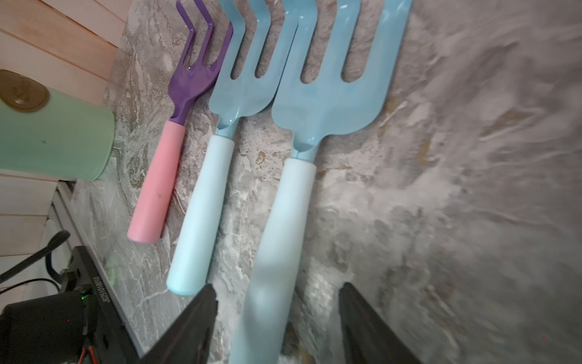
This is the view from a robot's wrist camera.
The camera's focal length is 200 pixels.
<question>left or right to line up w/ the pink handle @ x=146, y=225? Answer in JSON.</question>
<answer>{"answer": "left"}</answer>
